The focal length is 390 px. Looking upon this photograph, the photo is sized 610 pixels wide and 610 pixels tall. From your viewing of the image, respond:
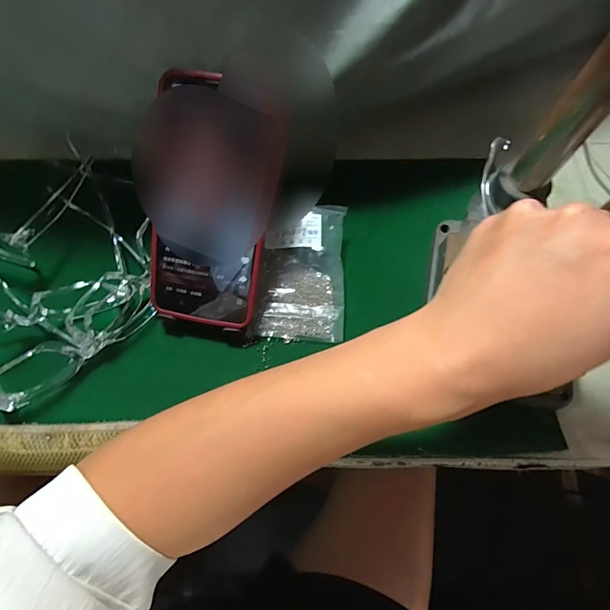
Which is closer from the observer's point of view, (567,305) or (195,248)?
(567,305)

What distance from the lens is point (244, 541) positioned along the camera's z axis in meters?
0.539

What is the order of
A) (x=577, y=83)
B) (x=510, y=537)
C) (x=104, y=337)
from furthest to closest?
(x=510, y=537) → (x=104, y=337) → (x=577, y=83)

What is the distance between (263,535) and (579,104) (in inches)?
23.20

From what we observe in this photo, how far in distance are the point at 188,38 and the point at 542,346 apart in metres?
0.274

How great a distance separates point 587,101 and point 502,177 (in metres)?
0.083

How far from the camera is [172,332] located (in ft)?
1.046

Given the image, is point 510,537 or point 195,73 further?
point 510,537

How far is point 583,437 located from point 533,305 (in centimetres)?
19.5

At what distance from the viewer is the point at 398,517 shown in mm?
441

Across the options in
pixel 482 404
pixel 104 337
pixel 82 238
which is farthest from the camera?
pixel 82 238

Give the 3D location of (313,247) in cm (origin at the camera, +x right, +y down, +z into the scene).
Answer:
(0.7, -4.7, 32.1)

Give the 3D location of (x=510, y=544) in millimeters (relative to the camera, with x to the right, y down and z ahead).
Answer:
(450, 525, 864)

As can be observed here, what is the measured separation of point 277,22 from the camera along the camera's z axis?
26.1cm

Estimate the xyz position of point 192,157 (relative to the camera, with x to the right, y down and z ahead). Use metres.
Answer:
(-0.078, -0.103, 0.274)

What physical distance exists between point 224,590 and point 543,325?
545 millimetres

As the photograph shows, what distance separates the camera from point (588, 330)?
155 mm

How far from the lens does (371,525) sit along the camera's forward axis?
442 millimetres

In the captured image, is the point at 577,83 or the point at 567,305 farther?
the point at 577,83

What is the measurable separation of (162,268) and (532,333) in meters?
0.244

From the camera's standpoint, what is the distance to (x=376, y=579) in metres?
0.415

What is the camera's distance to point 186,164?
274 mm

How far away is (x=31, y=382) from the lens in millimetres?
297
